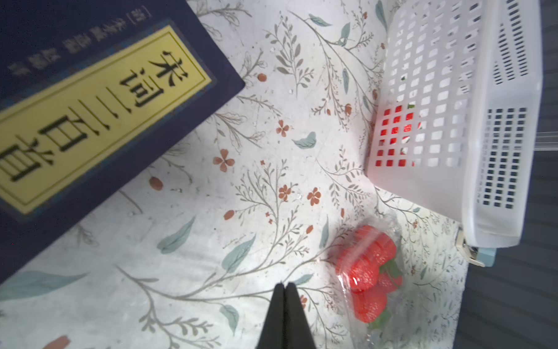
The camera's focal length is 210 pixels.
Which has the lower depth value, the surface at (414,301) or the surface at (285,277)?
The surface at (285,277)
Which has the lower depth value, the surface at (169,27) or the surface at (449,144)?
The surface at (169,27)
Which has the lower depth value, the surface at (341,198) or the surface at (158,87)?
The surface at (158,87)
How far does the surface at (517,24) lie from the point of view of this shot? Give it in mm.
251 millimetres
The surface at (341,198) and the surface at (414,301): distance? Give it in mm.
287 millimetres
